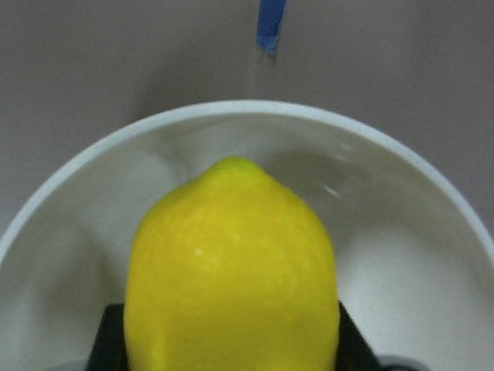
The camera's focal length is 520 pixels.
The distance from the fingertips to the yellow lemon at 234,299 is 4.2 centimeters.
